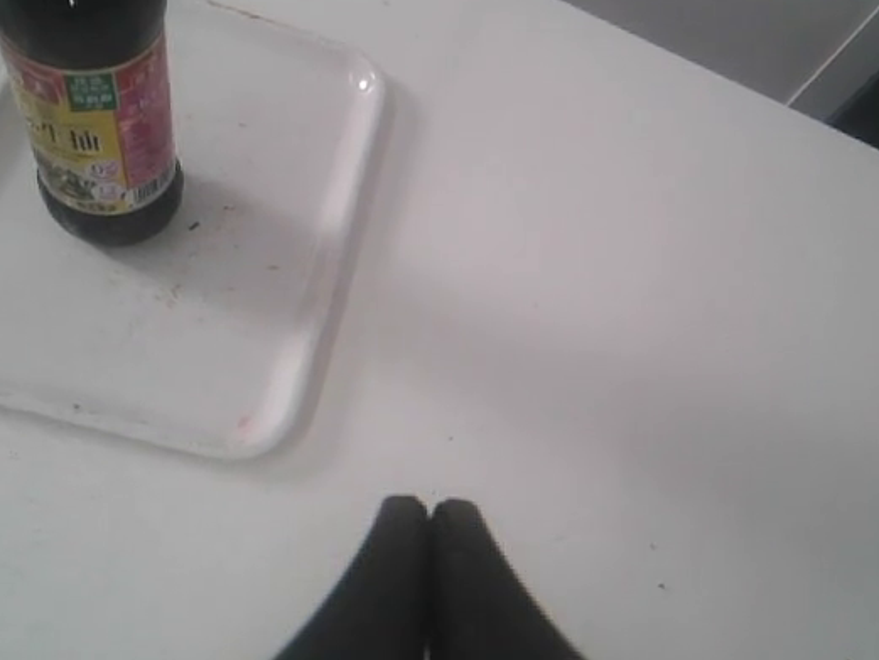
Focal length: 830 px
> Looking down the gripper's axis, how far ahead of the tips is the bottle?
0.216 m
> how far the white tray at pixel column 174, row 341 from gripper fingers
0.326 m
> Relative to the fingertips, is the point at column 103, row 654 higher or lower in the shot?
lower
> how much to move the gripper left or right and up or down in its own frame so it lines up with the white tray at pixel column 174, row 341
left by 0.124 m, then down by 0.073 m
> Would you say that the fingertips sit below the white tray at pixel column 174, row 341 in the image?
yes
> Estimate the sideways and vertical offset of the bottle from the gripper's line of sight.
left by 0.120 m, then up by 0.070 m
